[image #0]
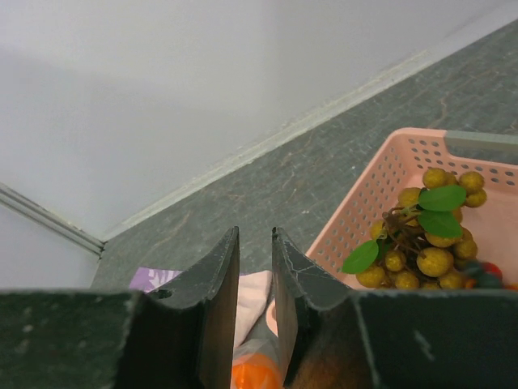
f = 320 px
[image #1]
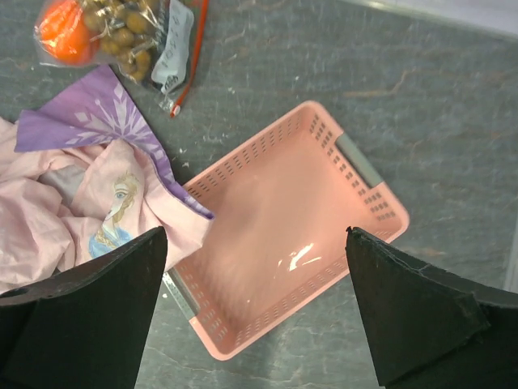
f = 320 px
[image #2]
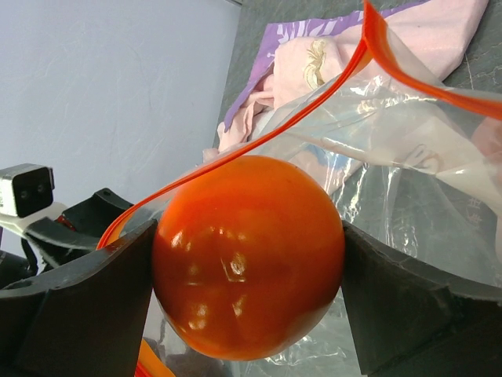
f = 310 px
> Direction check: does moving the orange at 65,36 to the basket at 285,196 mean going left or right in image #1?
Right.
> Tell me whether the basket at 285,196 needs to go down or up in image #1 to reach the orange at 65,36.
Up.
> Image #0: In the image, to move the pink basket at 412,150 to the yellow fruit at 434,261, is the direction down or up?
Down.
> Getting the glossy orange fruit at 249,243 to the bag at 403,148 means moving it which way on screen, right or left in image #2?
Right.
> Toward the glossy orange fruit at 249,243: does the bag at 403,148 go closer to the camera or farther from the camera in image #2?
Closer.
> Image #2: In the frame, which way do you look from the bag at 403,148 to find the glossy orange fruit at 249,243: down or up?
Down.
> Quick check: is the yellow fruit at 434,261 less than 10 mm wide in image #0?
No.
